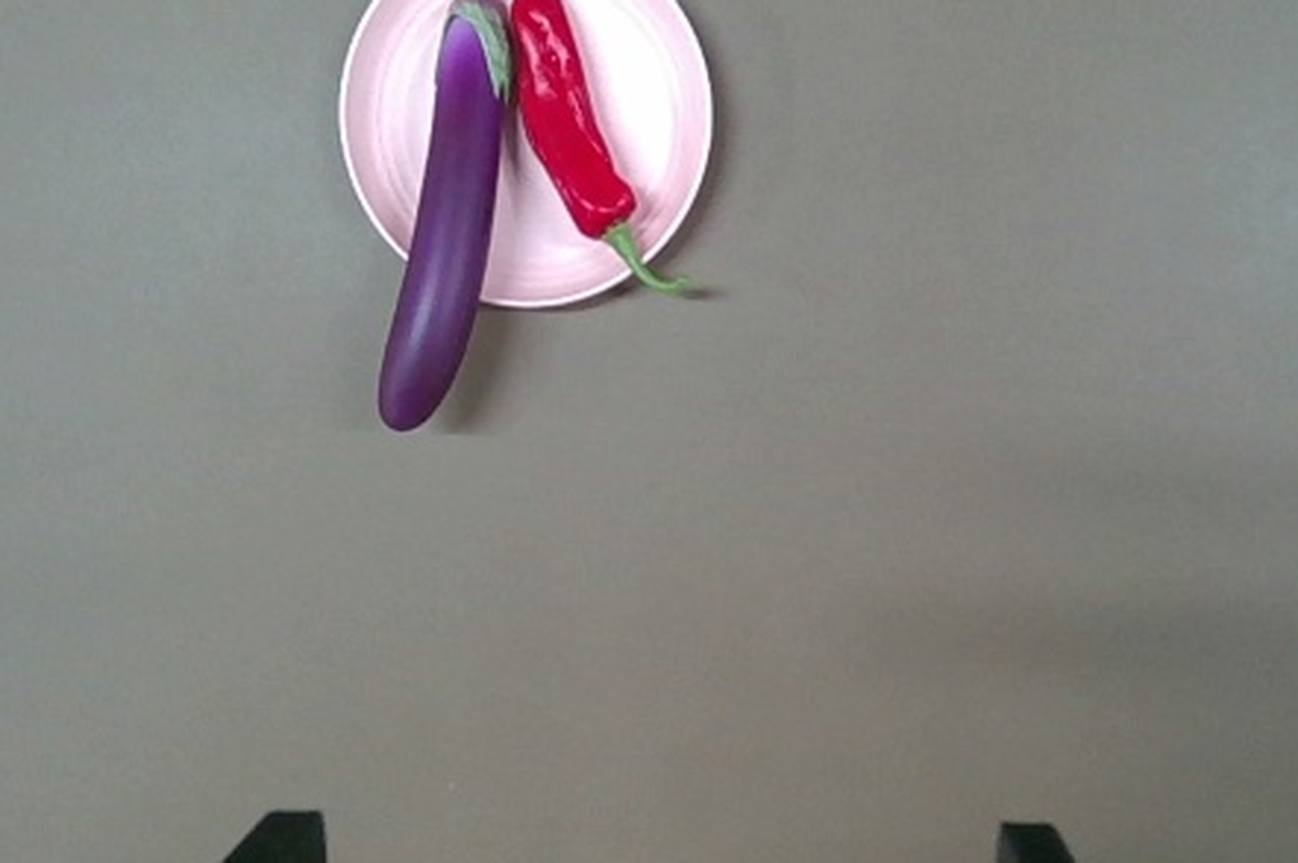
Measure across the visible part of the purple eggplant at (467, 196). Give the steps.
Actual size ≈ 3.9 cm
Opposite edges: (420, 188), (495, 202)
Size in the image = √((495 − 420)² + (202 − 188)²) = 76 px
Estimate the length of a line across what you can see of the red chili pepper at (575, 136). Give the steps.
Actual size ≈ 16.0 cm
Opposite edges: (513, 0), (641, 281)
Size in the image = √((641 − 513)² + (281 − 0)²) = 309 px
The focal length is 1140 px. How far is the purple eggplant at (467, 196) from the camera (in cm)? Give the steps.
Depth = focal length × actual size / size in the image = 1140 × 3.9 / 76 = 58.5 cm
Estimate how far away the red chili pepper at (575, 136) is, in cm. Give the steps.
Depth = focal length × actual size / size in the image = 1140 × 16.0 / 309 = 59.0 cm
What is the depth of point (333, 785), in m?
0.680
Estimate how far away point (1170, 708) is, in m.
0.650
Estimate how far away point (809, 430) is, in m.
0.640
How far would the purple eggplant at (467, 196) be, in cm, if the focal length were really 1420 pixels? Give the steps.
Depth = focal length × actual size / size in the image = 1420 × 3.9 / 76 = 72.9 cm
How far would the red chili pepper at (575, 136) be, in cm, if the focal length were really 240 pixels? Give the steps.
Depth = focal length × actual size / size in the image = 240 × 16.0 / 309 = 12.4 cm
